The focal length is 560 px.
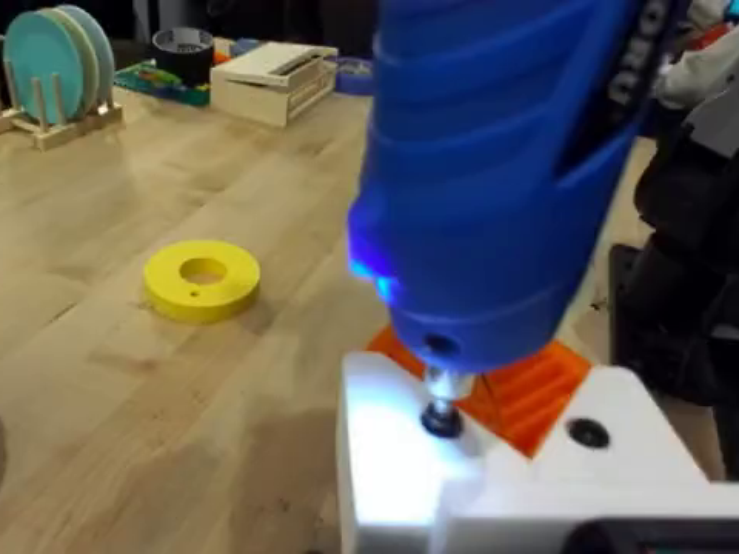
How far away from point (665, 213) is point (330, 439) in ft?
0.90

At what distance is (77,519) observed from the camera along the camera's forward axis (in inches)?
10.67

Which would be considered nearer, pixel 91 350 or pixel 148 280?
pixel 91 350

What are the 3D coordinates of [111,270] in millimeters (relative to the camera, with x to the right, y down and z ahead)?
(-208, -6, 435)

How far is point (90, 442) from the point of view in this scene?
308mm

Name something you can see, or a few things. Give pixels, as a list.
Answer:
- white holder [478,462]
- yellow ring [202,280]

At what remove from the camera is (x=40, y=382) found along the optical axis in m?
0.33

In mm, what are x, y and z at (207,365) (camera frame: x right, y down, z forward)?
(-110, 60, 370)

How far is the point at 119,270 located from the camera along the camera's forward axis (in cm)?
43.7

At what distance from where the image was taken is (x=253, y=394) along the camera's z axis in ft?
1.17

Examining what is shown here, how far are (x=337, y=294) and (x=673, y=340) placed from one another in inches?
10.05

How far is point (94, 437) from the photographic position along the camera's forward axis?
1.017ft

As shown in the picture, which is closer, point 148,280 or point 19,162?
point 148,280

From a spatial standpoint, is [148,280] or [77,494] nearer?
[77,494]

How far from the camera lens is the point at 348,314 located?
1.433ft

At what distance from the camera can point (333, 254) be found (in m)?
0.50

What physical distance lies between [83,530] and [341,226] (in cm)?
34.7

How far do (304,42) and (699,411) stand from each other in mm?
1468
